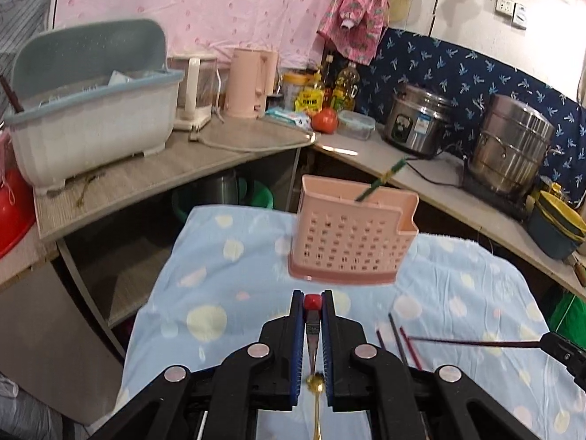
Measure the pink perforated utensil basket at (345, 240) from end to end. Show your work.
Actual span ≈ 16.0 cm
Opposite edges: (347, 283), (362, 183)
Span in pixels = √((362 - 347)² + (283 - 183)²) = 101 px
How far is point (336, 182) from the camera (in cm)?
40.5
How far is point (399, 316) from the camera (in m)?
0.388
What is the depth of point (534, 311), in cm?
41.6
